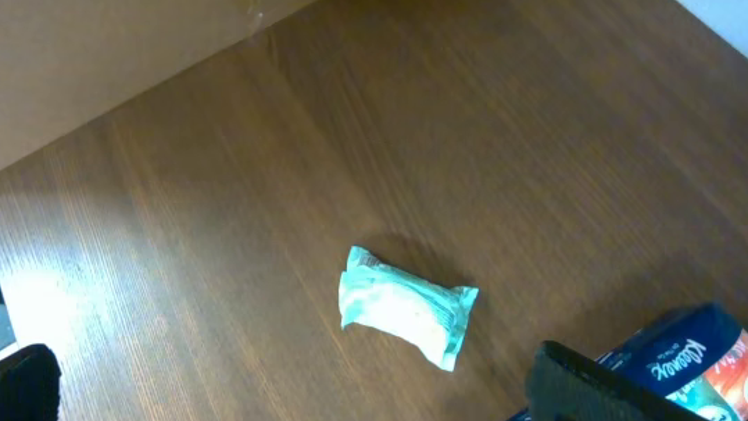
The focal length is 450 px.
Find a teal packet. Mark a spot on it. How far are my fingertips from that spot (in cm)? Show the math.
Where the fingertips would meet: at (306, 369), depth: about 9.5 cm
Teal packet: at (390, 300), depth: about 39.1 cm
Ahead = object depth - fingertip depth = 39.1 - 9.5 = 29.6 cm
Right of the fingertips: about 7.0 cm
Down from the fingertips: about 4.5 cm
Distance = sqrt(ahead^2 + right^2 + down^2) = sqrt(29.6^2 + 7.0^2 + 4.5^2) = 30.7 cm
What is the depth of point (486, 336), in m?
0.408
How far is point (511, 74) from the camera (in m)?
0.497
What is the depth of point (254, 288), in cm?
44.7
